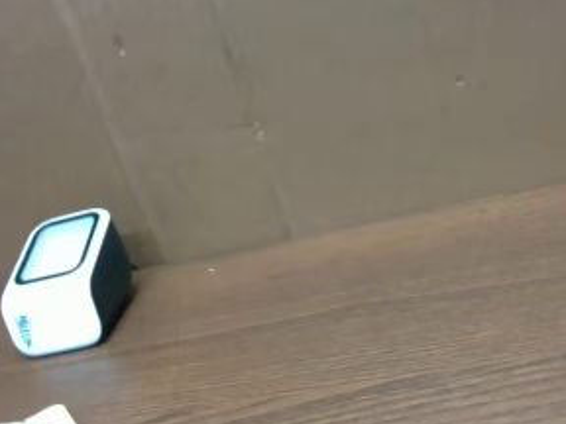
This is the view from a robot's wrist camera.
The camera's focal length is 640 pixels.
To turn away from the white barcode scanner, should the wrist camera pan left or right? Right.
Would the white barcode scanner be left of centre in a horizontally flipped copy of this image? No.
